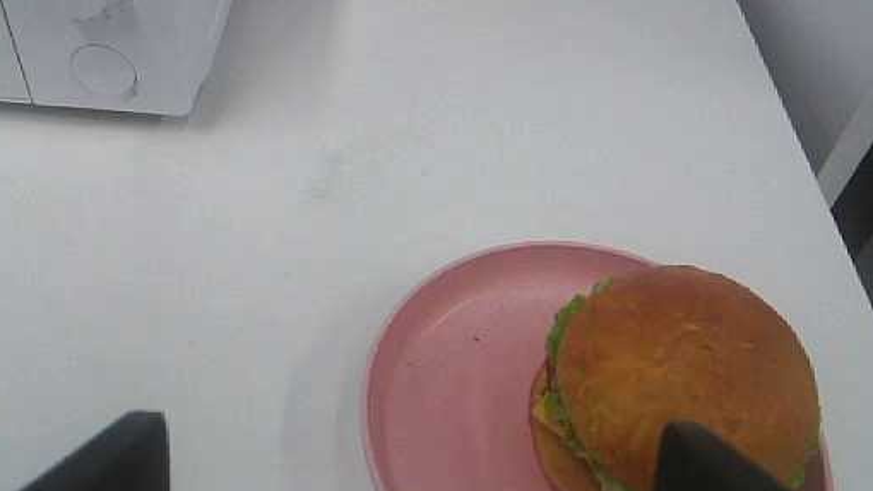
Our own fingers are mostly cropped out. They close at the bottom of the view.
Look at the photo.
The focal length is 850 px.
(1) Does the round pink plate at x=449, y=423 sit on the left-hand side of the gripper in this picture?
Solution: No.
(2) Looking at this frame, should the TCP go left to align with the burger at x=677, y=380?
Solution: No.
